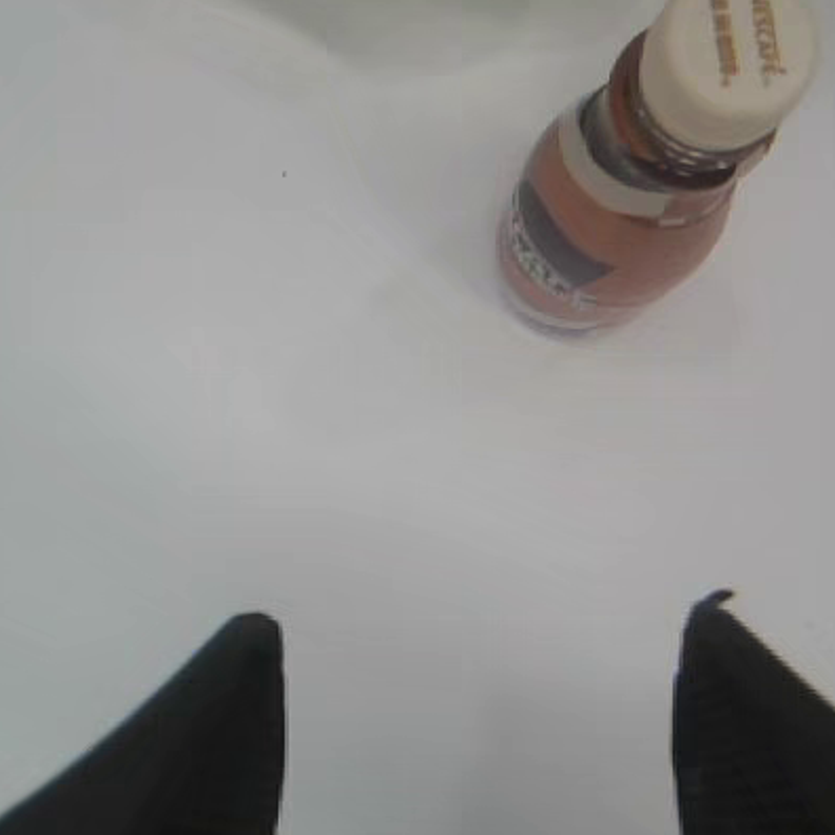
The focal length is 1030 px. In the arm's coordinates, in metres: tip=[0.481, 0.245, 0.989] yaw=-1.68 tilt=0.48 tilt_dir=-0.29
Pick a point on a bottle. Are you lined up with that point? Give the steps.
Bottle: pixel (623, 195)
Where the gripper would land: (408, 577)
Offset right in the image ~ 0.044 m
Offset up in the image ~ 0.096 m
Image right, in the arm's axes = (cos(yaw), sin(yaw)) = (cos(-1.68), sin(-1.68)) = (-0.109, -0.994)
Image up, in the arm's axes = (-sin(yaw), cos(yaw)) = (0.994, -0.109)
Move = offset right * image right + offset up * image up = 0.044 * (-0.109, -0.994) + 0.096 * (0.994, -0.109) = (0.091, -0.054) m
New position = tip + move = (0.481, 0.245) + (0.091, -0.054) = (0.572, 0.191) m
Distance to move = sqrt(0.091**2 + (-0.054)**2) = 0.106 m
Lined up (within 0.02 m)? 0.106 >= 0.02, so no
